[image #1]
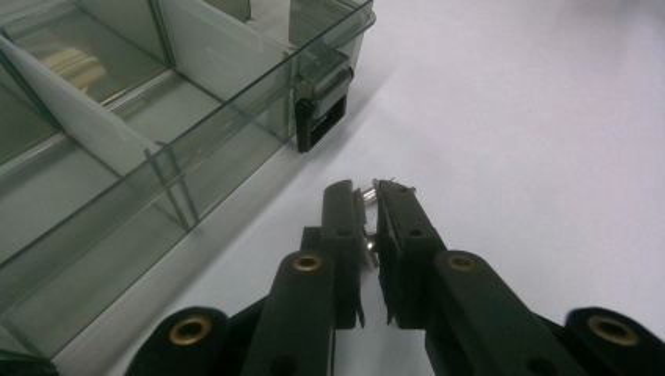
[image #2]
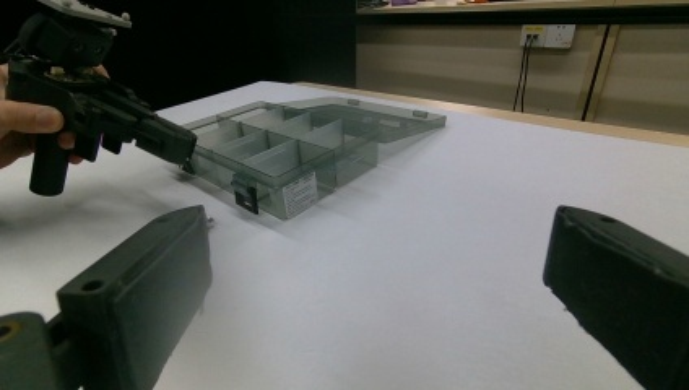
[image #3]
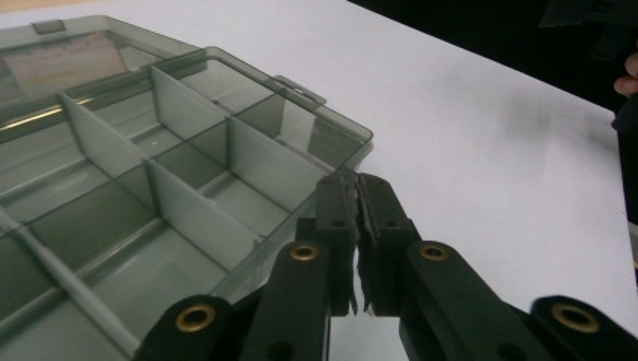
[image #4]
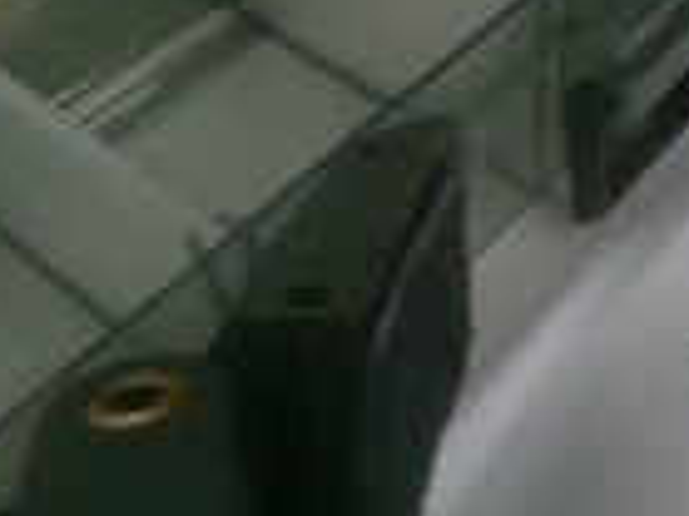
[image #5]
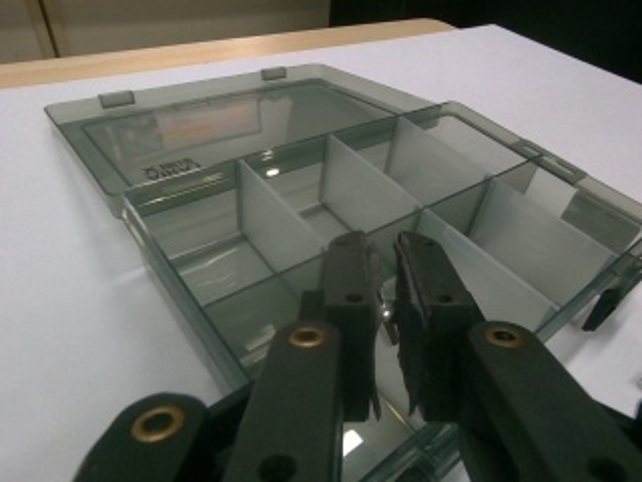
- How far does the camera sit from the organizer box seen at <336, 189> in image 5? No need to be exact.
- 217 millimeters
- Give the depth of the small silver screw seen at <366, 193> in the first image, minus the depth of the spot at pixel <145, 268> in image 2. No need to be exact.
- 54 millimeters
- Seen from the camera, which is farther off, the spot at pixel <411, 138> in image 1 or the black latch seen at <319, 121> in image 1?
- The spot at pixel <411, 138> in image 1
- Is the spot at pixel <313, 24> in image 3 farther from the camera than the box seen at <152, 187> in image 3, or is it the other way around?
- The spot at pixel <313, 24> in image 3
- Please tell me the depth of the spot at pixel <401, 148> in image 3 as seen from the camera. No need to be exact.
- 250 millimeters
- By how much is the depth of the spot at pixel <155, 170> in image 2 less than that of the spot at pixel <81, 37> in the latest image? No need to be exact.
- 872 millimeters
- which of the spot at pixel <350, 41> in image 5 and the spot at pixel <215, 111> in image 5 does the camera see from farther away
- The spot at pixel <350, 41> in image 5
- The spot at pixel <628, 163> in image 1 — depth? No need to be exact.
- 154 millimeters
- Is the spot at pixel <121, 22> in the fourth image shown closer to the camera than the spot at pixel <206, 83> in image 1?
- No
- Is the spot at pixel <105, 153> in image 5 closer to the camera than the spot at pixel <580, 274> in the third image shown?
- No
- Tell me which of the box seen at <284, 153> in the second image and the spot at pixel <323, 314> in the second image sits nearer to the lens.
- The spot at pixel <323, 314> in the second image
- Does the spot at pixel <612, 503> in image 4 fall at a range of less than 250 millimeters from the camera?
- Yes
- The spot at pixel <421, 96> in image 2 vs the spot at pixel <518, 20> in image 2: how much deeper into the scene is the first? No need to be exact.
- 411 millimeters
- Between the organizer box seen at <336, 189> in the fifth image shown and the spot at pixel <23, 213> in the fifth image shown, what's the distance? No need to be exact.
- 146 millimeters
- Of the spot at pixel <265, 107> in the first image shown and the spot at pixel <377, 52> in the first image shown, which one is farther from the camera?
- The spot at pixel <377, 52> in the first image shown
